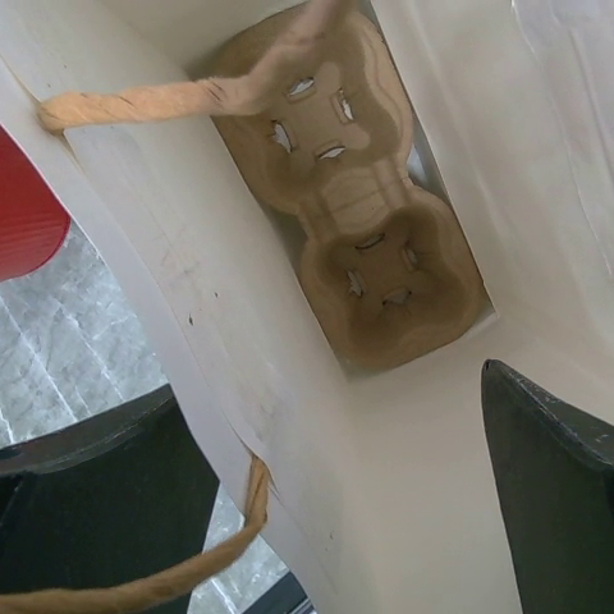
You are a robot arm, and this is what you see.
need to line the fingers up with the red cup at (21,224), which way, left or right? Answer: left
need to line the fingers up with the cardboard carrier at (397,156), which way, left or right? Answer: right
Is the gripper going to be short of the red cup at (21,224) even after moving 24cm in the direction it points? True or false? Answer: false
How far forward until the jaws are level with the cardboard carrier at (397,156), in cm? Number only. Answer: 17.9
